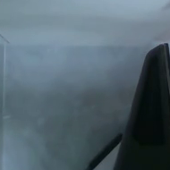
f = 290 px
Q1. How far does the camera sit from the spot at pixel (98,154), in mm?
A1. About 957 mm.

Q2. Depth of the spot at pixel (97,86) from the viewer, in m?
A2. About 0.930 m from the camera.

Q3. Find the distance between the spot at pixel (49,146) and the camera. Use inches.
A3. About 37.2 in.

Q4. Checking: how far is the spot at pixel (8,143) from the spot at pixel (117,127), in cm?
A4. approx 32.5 cm

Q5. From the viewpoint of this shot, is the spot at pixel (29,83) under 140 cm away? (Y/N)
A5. Y

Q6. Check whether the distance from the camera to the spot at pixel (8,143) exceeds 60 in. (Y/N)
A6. N

